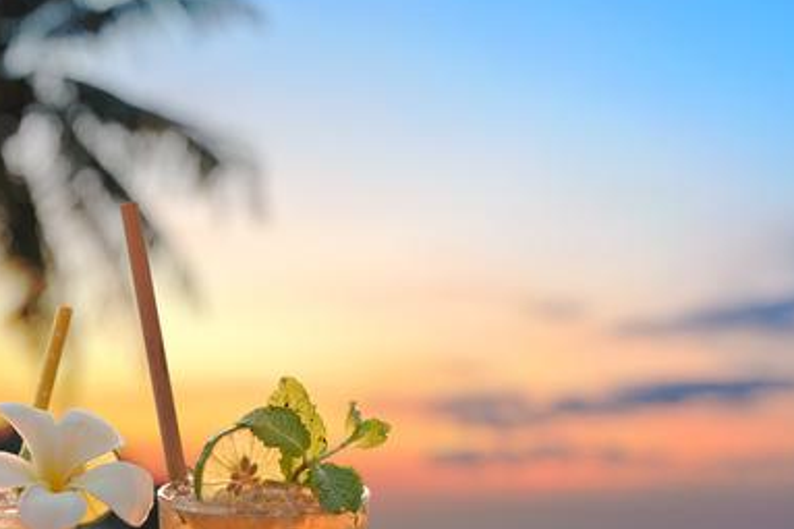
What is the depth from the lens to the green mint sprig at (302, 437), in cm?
47.8
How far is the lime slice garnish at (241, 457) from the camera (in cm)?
48.8
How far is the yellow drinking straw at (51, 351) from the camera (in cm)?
49.4
